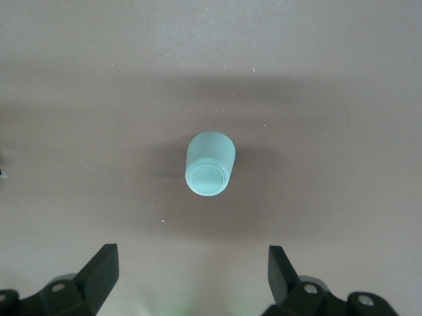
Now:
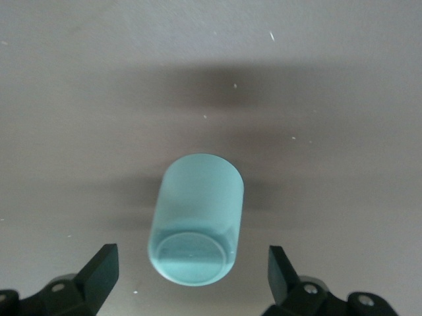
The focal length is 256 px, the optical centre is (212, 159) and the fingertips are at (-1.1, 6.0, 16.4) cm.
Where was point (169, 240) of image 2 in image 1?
[197, 168]
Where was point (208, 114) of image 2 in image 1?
[217, 108]
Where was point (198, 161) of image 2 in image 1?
[211, 134]
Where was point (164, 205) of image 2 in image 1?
[192, 154]
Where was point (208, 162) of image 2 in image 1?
[216, 136]
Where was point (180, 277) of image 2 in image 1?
[200, 189]
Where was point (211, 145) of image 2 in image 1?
[218, 126]
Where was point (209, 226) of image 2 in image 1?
[217, 162]
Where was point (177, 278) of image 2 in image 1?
[198, 191]
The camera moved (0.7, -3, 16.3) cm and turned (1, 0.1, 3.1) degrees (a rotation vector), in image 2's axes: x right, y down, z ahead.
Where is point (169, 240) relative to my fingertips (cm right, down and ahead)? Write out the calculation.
Same point in image 1: (197, 168)
Lens distortion: small
Corrected for the turn = (197, 168) rotated by (-1, -0.1, -3.1) degrees = (197, 173)
Disparity in y = 173 − 240 = -67 px
Pixels from centre = 173 − 159 = 14 px
Depth = (focal length × move down − pixels from centre × move ahead) ÷ disparity = (256 × (-3) − 14 × 16.3) ÷ (-67) = (-768 − 228.2) ÷ (-67) = -996.2 ÷ (-67) = 14.9 cm
Right of the camera = (x − centre x) × depth ÷ focal length = (169 − 212) × 14.9 ÷ 256 = -2.5 cm
Down from the camera = (y − centre y) × depth ÷ focal length = (240 − 159) × 14.9 ÷ 256 = 4.7 cm
From the fingertips = (right, down, depth) − fingertips = (-2.5, 4.7, 14.9) − (-1.1, 6.0, 16.4) = (-1.4, -1.3, -1.5) cm
Between the fingers? maybe
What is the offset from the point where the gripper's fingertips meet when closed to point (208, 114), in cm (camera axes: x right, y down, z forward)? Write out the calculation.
Same point in image 1: (217, 108)
Lens distortion: small
Corrected for the turn = (217, 108) rotated by (-1, -0.1, -3.1) degrees = (214, 112)
Disparity in x = 214 − 208 = 6 px, too small to triangulate
Estimated depth ≈ 20.4 cm
Right of the camera = (x − centre x) × depth ÷ focal length = (208 − 212) × 20.4 ÷ 256 = -0.3 cm
Down from the camera = (y − centre y) × depth ÷ focal length = (114 − 159) × 20.4 ÷ 256 = -3.6 cm
From the fingertips = (right, down, depth) − fingertips = (-0.3, -3.6, 20.4) − (-1.1, 6.0, 16.4) = (0.8, -9.6, 4.0) cm
Between the fingers? no
